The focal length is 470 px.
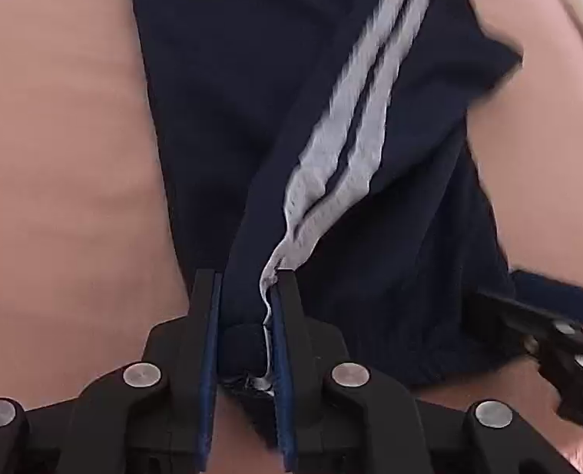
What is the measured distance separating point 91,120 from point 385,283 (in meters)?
0.119

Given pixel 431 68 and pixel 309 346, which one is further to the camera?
pixel 431 68

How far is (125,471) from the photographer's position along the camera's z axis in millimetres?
58

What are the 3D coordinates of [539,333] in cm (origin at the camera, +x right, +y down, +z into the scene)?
(7.1, 3.0, 12.4)

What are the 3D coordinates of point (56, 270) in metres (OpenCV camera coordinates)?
(-0.070, 0.012, 0.133)

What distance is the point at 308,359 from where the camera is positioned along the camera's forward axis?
89 millimetres

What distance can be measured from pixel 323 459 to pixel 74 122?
0.447 ft

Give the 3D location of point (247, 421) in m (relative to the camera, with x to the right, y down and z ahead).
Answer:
(-0.013, 0.059, 0.145)

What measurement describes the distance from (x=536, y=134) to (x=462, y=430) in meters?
0.258

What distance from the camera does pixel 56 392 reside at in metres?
0.122

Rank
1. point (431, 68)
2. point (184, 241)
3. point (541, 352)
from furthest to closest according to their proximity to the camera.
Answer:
point (431, 68) → point (184, 241) → point (541, 352)

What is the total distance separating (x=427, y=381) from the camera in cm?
16.6

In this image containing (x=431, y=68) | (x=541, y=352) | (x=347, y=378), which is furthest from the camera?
(x=431, y=68)

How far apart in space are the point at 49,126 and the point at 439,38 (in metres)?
0.194

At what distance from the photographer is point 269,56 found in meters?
0.192

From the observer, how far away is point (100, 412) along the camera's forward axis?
66mm

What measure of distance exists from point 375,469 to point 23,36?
182 mm

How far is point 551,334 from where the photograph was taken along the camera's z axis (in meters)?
0.119

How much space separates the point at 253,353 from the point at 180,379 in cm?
4.6

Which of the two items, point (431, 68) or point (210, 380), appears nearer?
point (210, 380)

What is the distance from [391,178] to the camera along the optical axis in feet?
0.613

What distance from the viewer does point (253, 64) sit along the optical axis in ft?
0.612

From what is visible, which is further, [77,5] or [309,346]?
[77,5]
